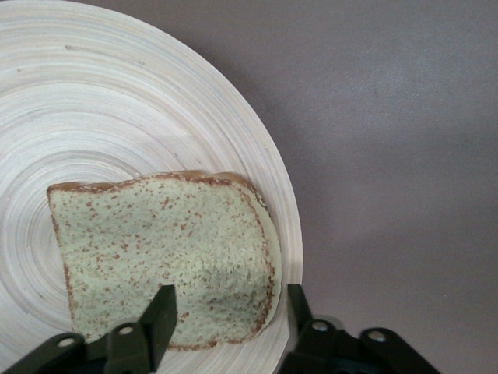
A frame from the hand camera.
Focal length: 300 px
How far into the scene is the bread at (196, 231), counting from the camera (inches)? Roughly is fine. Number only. 6
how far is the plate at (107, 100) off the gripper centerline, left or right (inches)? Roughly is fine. left 3
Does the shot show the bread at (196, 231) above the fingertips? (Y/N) Y
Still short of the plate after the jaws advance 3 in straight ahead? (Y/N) N
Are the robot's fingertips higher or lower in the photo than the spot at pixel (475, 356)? higher
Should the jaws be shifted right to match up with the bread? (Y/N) N
